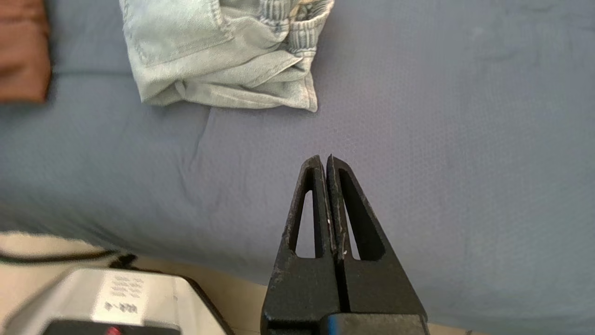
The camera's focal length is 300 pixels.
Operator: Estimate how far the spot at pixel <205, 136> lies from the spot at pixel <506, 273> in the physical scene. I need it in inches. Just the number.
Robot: 13.9
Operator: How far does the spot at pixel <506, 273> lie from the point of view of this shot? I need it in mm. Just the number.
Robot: 287
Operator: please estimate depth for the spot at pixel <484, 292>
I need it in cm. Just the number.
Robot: 29.1
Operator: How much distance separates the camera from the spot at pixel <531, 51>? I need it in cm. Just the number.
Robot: 37.7
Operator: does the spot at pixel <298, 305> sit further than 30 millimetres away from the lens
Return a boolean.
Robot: True
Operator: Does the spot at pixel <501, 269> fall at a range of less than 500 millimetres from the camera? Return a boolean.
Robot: True
